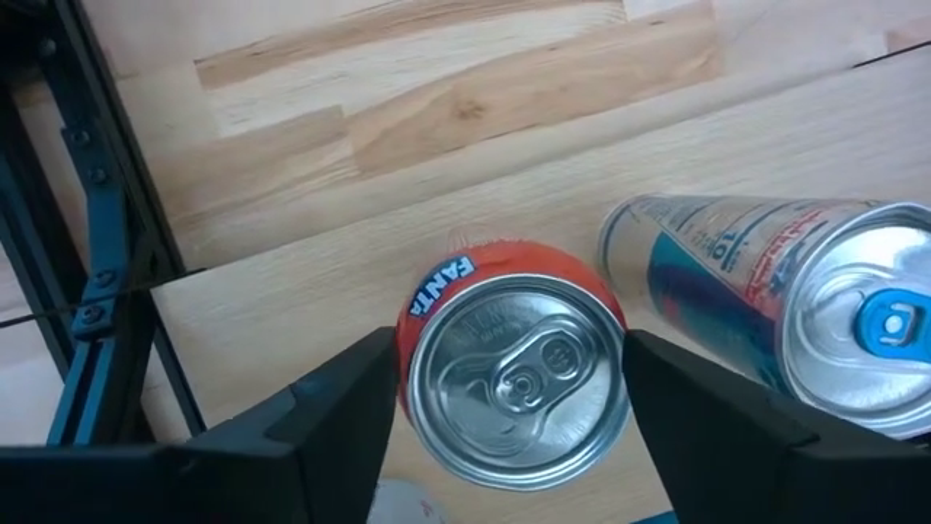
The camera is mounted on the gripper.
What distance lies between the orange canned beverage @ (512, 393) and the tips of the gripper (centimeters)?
It measures 1.1cm.
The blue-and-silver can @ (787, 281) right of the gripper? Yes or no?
Yes.
